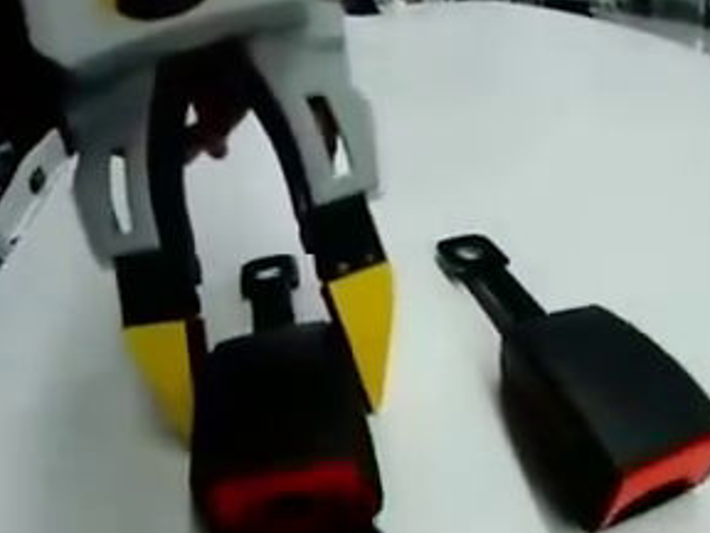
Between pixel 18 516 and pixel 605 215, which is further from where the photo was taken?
pixel 605 215

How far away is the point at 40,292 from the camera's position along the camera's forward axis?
0.889 feet

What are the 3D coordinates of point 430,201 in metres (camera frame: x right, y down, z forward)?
(0.044, -0.039, 0.300)

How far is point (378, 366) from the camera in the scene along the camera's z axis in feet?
0.55

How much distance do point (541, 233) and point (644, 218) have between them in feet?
0.24

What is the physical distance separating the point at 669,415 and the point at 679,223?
19.6 centimetres

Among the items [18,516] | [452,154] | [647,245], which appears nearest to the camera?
[18,516]

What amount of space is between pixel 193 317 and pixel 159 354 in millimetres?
16

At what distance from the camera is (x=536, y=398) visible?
14.6 centimetres

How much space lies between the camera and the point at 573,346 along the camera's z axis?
150mm

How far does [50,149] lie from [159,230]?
2.775 ft

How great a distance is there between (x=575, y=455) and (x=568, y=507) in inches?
0.86

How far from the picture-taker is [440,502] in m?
0.14

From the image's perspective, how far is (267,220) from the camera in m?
0.30

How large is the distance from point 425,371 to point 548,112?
1.145ft

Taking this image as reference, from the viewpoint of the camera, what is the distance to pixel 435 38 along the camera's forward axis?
2.714 feet

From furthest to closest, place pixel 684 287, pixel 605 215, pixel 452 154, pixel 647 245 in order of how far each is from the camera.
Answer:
pixel 452 154 > pixel 605 215 > pixel 647 245 > pixel 684 287

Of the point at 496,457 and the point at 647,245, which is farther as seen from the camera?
the point at 647,245

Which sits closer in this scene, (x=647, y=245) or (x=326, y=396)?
(x=326, y=396)

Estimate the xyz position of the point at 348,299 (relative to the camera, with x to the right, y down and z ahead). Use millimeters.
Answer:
(-2, 10, 164)

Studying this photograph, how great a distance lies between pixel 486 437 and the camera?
0.518 feet

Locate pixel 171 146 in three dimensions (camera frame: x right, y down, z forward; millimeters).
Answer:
(-59, -42, 163)

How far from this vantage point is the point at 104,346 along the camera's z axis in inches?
8.57
